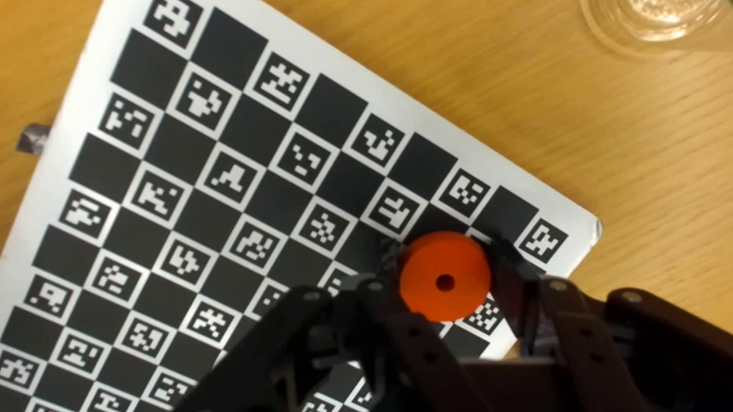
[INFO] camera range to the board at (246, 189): 16 cm
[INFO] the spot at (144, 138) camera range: 15 cm
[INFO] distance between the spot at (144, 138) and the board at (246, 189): 4 cm
